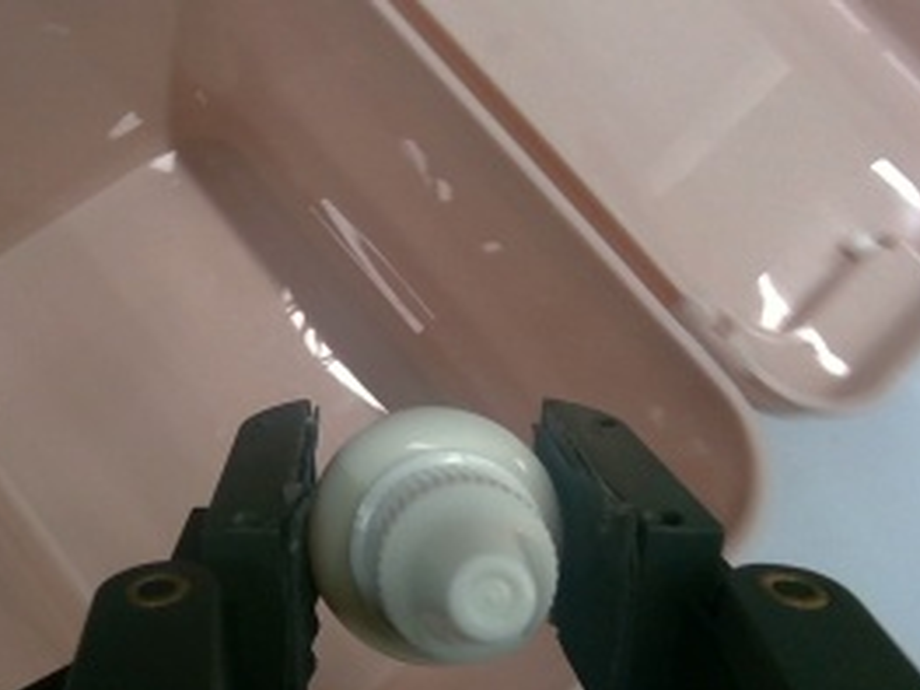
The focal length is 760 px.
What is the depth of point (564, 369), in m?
0.206
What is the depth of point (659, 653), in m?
0.076
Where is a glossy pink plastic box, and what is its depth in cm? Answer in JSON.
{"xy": [33, 232], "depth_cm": 27.9}
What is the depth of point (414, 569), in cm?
7.5
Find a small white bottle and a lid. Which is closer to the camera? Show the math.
Small white bottle: pixel (432, 537), depth ≈ 7.6 cm
Lid: pixel (813, 155), depth ≈ 32.7 cm
Compare the depths: 7.6 < 32.7
Closer: small white bottle
